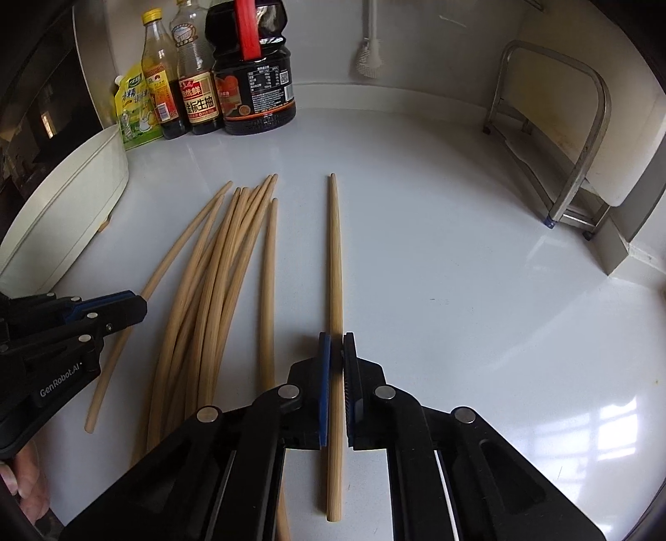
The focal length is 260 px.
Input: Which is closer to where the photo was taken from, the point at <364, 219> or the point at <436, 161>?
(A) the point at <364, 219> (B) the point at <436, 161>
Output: (A)
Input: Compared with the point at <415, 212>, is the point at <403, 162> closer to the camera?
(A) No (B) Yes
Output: (A)
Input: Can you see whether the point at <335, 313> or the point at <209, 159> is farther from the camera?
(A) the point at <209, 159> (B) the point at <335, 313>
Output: (A)
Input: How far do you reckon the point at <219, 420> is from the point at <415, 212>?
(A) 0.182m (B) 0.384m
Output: (A)
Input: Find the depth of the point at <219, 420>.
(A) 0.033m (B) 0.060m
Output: (B)
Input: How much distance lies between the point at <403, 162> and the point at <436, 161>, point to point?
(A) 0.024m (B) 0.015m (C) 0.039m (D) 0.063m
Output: (C)
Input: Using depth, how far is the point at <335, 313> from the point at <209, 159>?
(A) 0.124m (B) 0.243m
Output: (B)
